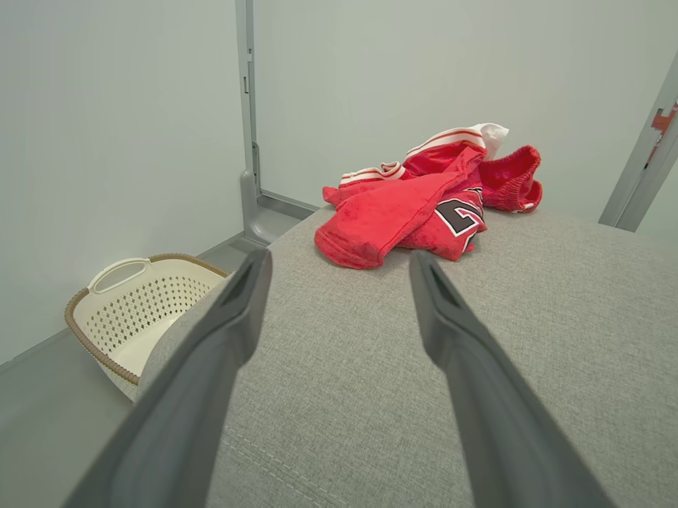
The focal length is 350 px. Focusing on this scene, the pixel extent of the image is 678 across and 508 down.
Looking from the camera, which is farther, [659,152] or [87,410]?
[659,152]

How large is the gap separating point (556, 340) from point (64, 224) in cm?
68.0

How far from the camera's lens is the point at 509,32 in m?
0.665

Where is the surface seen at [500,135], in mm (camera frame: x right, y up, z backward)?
(206, 151, -435)

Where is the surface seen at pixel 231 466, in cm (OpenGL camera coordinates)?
(-6.8, -13.6, -22.0)

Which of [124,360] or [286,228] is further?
[286,228]

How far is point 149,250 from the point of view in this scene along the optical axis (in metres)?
0.695

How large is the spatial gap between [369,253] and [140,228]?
53.6 cm

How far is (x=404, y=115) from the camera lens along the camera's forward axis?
83.6cm

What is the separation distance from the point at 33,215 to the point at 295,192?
0.703 metres

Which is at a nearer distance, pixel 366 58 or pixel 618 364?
pixel 618 364

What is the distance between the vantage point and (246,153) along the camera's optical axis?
83.9 cm

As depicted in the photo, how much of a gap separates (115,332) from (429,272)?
74.6 centimetres

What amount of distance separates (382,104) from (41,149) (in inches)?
27.40

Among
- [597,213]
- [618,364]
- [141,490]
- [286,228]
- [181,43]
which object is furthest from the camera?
[286,228]

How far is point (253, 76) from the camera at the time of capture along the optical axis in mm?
984

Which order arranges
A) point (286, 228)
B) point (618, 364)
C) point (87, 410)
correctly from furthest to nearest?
1. point (286, 228)
2. point (87, 410)
3. point (618, 364)

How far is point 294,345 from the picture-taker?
268 mm

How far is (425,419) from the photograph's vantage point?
227 millimetres

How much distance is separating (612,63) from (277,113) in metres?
0.793

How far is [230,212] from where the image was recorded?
859mm

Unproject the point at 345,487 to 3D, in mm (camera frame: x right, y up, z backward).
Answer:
(4, -138, -205)

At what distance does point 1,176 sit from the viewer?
446mm
